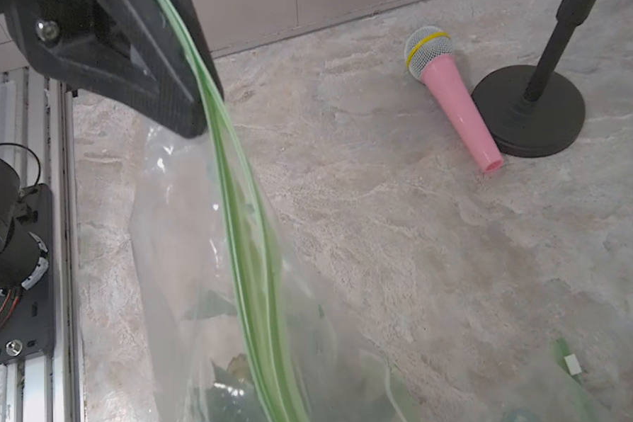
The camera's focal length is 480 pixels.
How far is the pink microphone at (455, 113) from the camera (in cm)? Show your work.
Physical size ≈ 16.8 cm
Edges: (418, 29), (481, 171)
Size in pixels = √((481 − 418)² + (171 − 29)²) = 155 px
Depth = focal length × physical size ÷ size in pixels = 480 × 16.8 ÷ 155 = 52.0 cm
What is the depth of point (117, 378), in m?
0.464
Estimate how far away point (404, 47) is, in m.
0.605
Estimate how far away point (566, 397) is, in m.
0.397
